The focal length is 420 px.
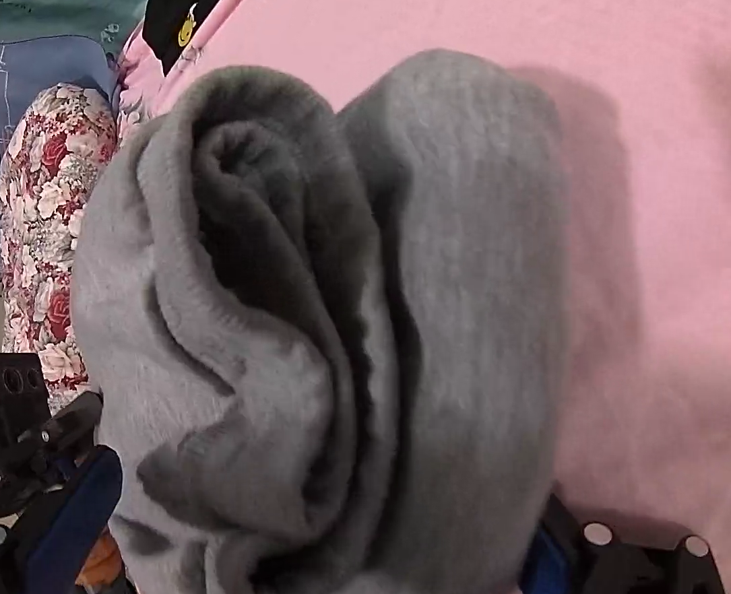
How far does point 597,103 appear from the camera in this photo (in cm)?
10.1

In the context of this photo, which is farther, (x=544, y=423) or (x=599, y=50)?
(x=599, y=50)

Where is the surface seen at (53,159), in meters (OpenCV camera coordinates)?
(-0.502, -0.246, 0.516)

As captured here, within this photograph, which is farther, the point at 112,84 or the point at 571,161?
the point at 112,84

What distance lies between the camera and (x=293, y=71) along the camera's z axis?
224mm

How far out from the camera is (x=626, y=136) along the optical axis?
0.094 m

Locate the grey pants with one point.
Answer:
(368, 329)

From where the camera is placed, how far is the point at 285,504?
0.225 feet

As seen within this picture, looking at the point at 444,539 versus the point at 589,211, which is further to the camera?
the point at 589,211

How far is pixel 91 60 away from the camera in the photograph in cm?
50.7

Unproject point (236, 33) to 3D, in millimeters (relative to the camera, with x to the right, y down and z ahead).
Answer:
(-99, -230, 290)

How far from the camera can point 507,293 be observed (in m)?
0.068

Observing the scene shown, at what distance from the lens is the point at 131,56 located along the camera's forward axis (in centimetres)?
50.0

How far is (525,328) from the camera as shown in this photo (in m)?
0.068

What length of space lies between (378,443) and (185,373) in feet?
0.135

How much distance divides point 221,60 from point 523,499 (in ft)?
1.217

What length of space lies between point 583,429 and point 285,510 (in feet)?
0.252

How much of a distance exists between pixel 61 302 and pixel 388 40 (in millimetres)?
595
